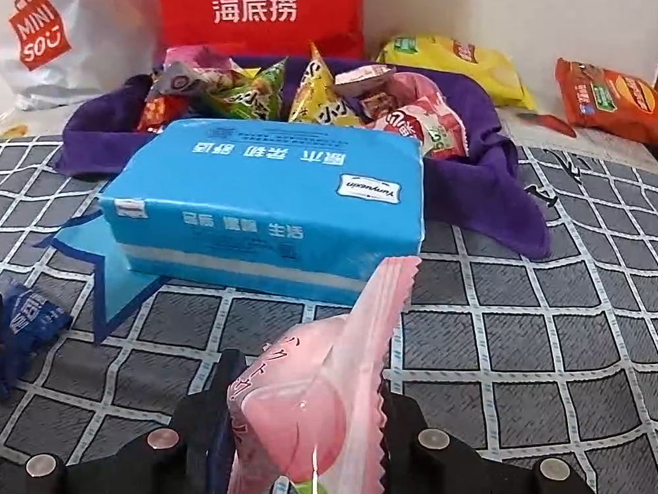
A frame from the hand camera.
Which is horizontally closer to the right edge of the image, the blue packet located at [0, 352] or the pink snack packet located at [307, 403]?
the pink snack packet
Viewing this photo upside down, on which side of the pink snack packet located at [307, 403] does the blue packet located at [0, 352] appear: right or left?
right
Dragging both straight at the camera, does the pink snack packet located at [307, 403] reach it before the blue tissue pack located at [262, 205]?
yes
